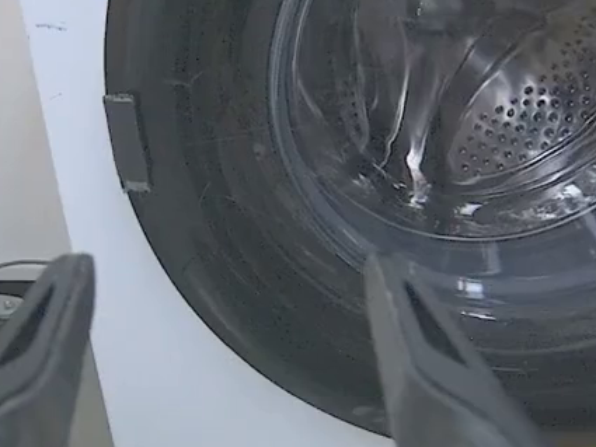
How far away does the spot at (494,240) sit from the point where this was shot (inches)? ~19.7 inches
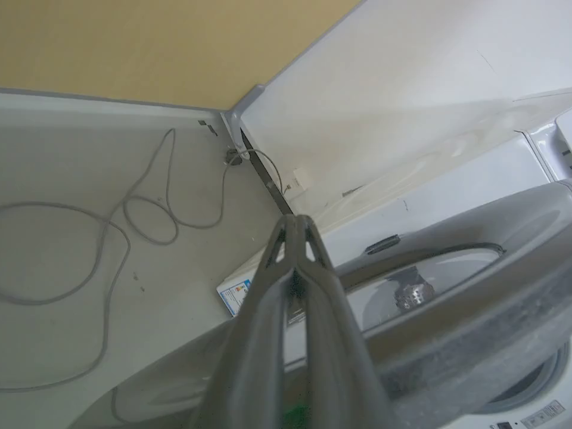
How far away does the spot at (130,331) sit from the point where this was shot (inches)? ~23.7 inches
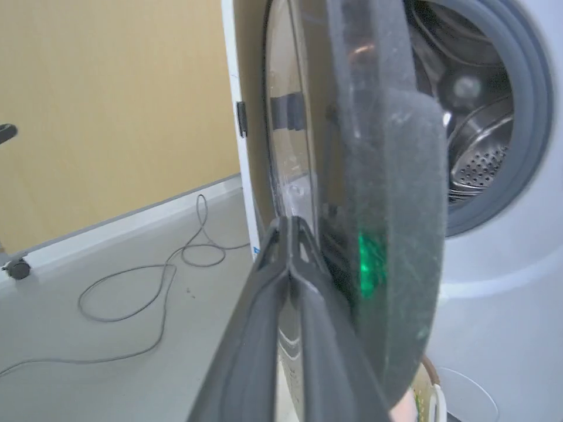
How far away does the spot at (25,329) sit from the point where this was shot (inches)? ~27.6 inches
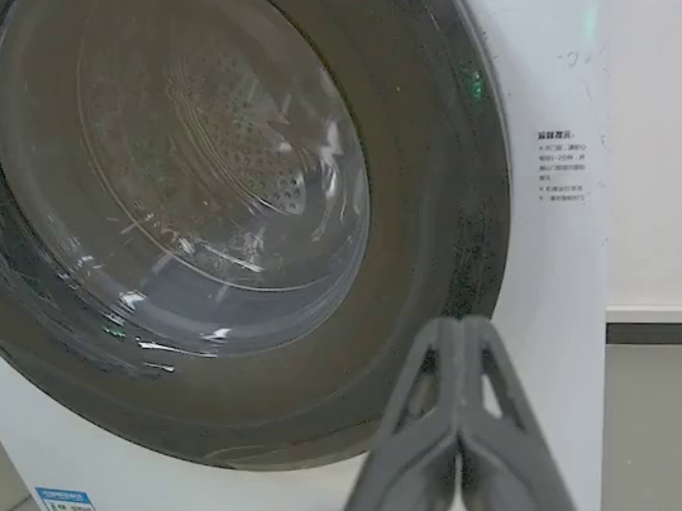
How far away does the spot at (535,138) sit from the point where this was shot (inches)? ~15.0 inches
